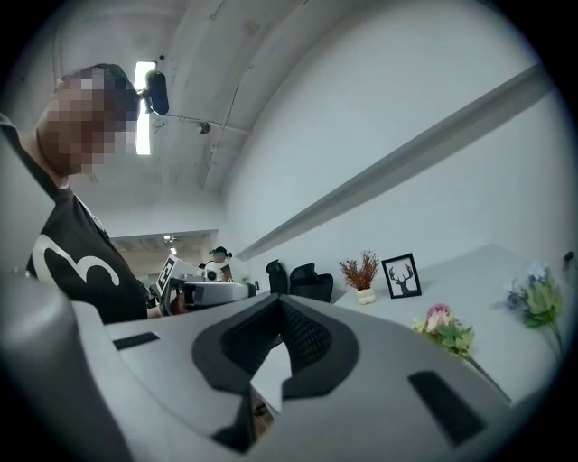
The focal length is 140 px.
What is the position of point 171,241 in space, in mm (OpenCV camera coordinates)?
(-3749, 383, 3811)

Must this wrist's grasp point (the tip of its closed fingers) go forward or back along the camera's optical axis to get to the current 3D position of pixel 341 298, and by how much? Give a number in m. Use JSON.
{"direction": "forward", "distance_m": 0.696}

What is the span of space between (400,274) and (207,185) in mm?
3335

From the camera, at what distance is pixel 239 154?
6.915ft

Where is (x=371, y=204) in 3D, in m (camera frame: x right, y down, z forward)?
(0.635, -0.184, 0.874)

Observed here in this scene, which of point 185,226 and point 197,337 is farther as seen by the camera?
point 185,226

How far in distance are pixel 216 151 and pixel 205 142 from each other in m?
0.242

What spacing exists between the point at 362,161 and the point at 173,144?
8.413 feet

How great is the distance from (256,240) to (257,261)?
1.699 feet

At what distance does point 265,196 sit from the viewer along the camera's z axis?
161.5 cm

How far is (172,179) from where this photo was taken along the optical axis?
7.452 feet

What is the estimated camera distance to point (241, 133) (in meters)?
1.765

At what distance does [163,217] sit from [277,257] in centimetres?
229.6

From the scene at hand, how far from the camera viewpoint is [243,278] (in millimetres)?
2614

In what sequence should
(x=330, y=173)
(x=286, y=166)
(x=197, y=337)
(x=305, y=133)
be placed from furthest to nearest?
(x=286, y=166) → (x=305, y=133) → (x=330, y=173) → (x=197, y=337)

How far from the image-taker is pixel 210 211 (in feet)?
8.975

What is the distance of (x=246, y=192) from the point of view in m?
1.994

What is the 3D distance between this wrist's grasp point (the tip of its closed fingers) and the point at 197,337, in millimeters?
66

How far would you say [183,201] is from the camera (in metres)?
2.419

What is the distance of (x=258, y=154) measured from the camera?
166.9cm

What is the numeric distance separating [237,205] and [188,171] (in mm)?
1324

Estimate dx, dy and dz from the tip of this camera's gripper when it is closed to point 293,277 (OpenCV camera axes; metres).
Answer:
(0.106, 0.392, 1.128)

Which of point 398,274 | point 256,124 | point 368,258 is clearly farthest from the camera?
point 256,124

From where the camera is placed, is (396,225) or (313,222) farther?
(313,222)

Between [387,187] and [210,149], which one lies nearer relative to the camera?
[387,187]

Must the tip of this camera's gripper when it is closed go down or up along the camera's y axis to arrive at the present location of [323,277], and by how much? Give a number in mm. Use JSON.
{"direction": "down", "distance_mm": 319}

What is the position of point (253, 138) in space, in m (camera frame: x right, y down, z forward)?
(-0.437, -1.338, 1.754)
